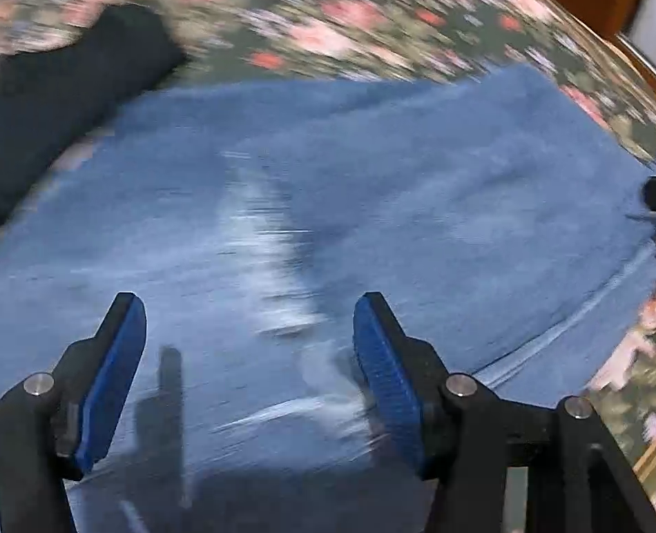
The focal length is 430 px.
Which is further into the scene, the spot at pixel (583, 135) or the black garment at (61, 102)? That would be the black garment at (61, 102).
the depth at the spot at pixel (485, 297) in cm? Approximately 17.1 centimeters.
What depth would a depth sensor at the camera report for the spot at pixel (396, 31) in cm? About 33.4 centimeters.
